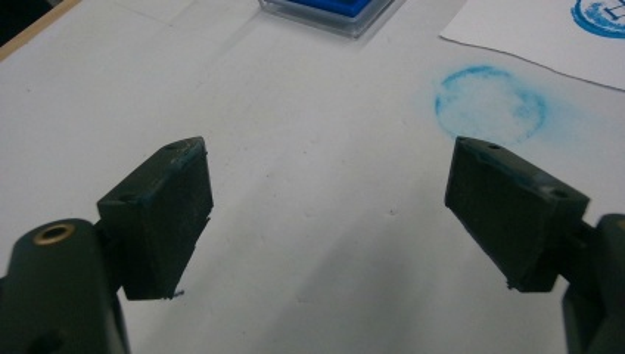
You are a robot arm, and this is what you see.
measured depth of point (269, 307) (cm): 13
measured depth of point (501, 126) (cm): 14
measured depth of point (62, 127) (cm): 22
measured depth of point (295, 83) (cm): 19
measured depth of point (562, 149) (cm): 13
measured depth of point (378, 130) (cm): 16
